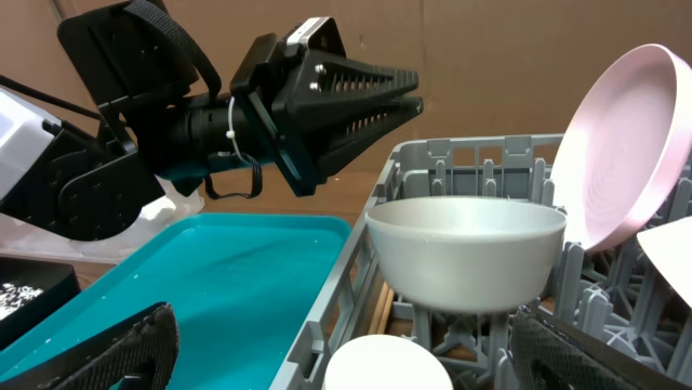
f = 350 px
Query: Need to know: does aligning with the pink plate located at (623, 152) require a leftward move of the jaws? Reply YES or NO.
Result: NO
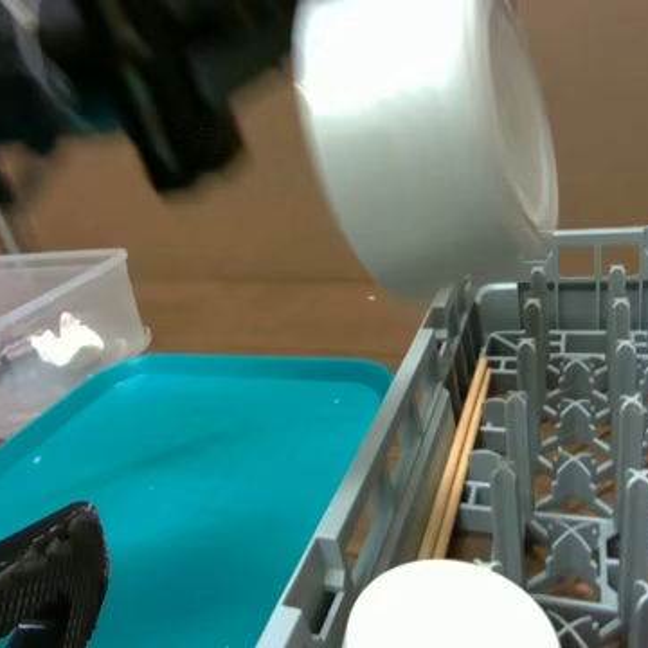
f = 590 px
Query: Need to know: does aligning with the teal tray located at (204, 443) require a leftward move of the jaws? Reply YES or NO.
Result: YES
